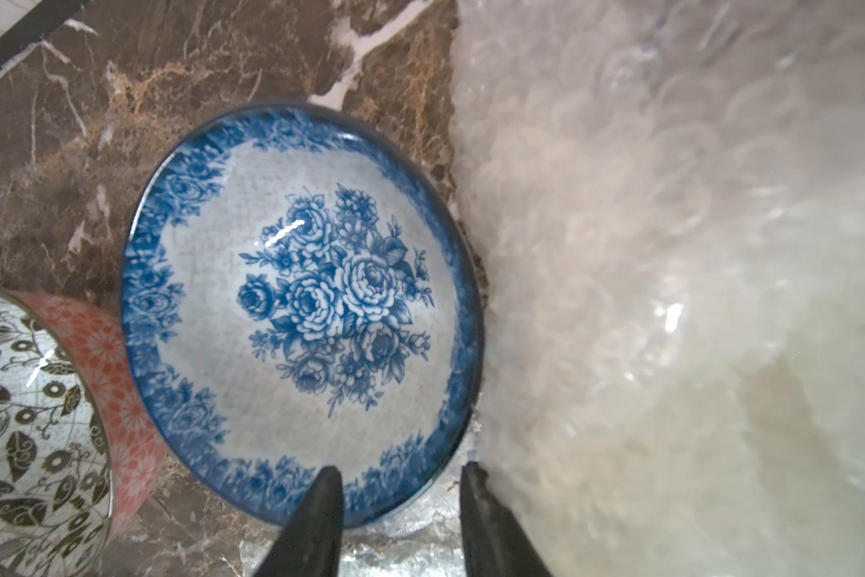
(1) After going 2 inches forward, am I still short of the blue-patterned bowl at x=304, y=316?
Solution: Yes
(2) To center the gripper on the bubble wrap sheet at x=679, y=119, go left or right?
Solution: right
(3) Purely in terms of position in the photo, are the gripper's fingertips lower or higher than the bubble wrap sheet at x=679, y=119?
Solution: Lower
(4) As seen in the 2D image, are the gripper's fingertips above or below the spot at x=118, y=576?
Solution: Above
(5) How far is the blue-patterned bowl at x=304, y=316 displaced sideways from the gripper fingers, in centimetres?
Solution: left 4.2
